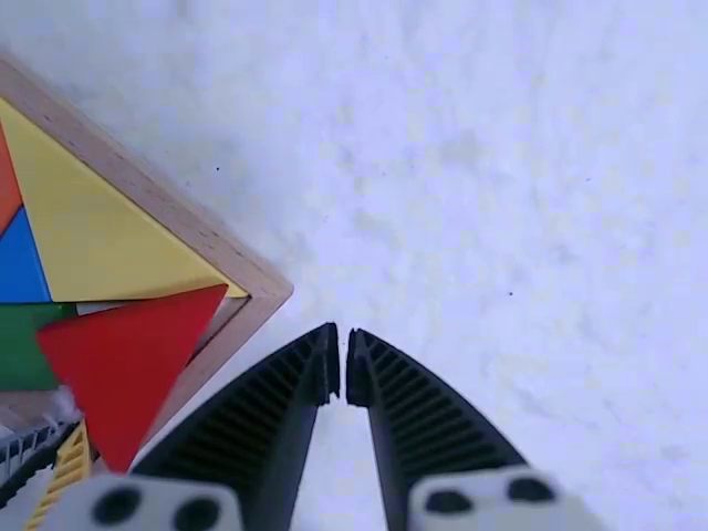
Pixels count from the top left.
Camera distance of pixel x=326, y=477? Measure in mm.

Around 209mm.

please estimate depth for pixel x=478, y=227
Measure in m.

I'd estimate 0.16m.

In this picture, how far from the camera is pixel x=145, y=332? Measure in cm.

Maybe 16cm.

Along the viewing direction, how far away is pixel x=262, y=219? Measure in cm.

Approximately 17cm.

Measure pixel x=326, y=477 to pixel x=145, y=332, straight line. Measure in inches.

4in

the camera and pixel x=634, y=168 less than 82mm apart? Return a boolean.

false

